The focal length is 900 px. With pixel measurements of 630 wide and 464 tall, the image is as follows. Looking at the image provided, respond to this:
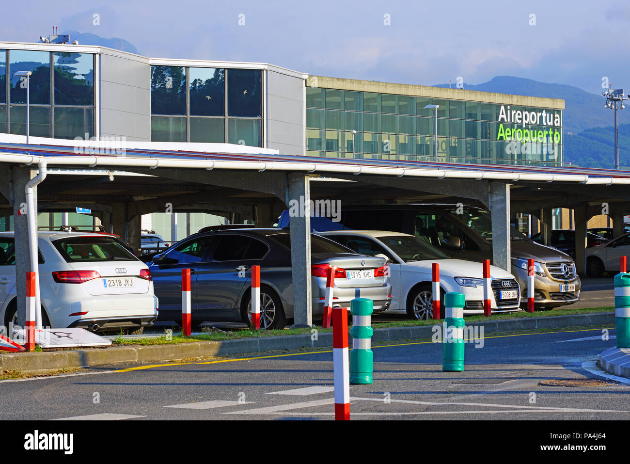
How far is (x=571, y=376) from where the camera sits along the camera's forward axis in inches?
368

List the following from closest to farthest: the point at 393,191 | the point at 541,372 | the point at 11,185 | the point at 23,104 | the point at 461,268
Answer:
the point at 541,372 → the point at 11,185 → the point at 461,268 → the point at 393,191 → the point at 23,104

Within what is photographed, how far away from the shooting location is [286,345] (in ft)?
41.3

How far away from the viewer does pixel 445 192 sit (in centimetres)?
1738

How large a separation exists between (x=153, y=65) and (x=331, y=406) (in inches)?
1673

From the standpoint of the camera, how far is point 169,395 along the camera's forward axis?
8484 mm

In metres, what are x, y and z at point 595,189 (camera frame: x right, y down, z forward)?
(6.78, -1.02, 21.70)

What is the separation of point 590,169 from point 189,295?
12.8m

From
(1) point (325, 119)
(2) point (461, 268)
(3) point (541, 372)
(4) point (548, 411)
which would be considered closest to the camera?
(4) point (548, 411)

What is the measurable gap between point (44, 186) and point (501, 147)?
182 ft

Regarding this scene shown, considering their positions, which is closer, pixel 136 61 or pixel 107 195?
pixel 107 195

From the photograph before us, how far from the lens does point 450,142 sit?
64625mm

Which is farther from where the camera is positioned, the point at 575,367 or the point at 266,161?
the point at 266,161

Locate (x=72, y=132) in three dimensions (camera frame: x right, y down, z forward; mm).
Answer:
(-12356, -5061, 45719)

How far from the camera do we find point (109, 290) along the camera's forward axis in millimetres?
12281

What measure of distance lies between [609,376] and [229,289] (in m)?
6.79

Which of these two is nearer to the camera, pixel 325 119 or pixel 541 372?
pixel 541 372

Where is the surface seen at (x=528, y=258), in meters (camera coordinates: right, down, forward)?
(4.23, 0.52, 17.80)

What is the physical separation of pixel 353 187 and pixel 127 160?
8559 millimetres

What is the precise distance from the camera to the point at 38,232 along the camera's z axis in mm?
12695

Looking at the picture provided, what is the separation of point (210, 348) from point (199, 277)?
292 centimetres

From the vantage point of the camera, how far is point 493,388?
864cm

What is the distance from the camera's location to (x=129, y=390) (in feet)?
29.2
